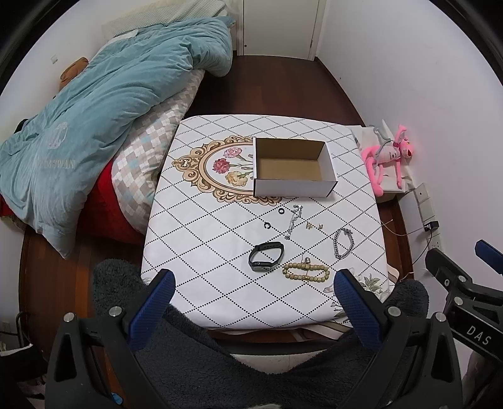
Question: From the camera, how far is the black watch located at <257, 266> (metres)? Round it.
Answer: 0.37 metres

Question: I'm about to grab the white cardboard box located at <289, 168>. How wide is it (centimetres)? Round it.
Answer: 20 centimetres

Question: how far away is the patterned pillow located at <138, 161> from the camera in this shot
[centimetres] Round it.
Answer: 45 centimetres

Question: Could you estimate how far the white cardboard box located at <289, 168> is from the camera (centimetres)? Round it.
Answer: 48 centimetres

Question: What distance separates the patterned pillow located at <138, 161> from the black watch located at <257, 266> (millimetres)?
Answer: 418 millimetres

